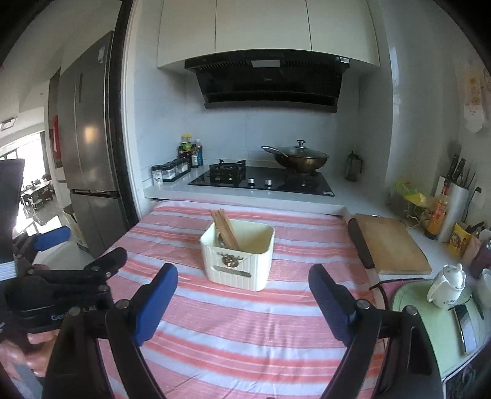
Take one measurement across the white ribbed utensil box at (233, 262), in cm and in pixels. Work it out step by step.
Real span ~ 17.6 cm
Opposite edges: (230, 286), (240, 220)
Span in pixels = sqrt((240 - 230)**2 + (286 - 220)**2) = 67 px
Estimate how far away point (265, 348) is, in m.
0.302
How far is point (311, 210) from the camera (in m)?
0.784
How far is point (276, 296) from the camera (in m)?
0.423
